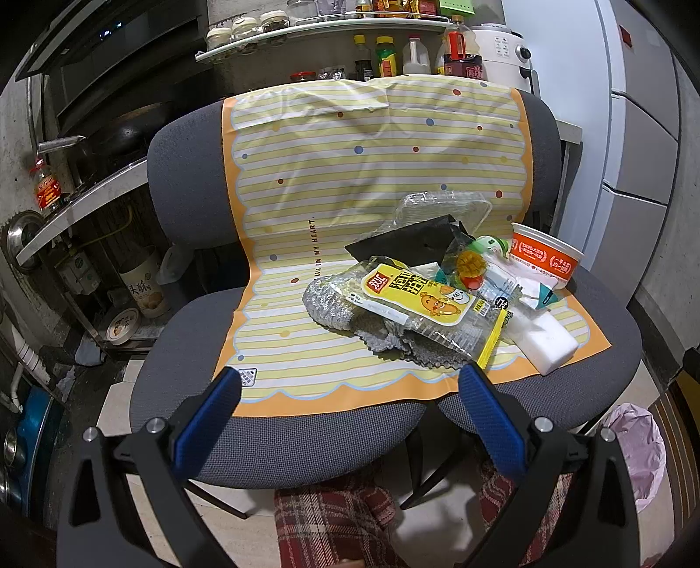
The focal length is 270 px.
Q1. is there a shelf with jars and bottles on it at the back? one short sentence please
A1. yes, there's a shelf holding jars and bottles at the back.

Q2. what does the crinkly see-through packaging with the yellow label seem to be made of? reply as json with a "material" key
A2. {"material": "plastic"}

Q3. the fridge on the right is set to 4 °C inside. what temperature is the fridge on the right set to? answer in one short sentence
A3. the fridge is set to 4 °C.

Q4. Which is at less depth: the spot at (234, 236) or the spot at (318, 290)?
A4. the spot at (318, 290)

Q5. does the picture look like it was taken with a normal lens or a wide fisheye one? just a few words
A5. a wide fisheye lens

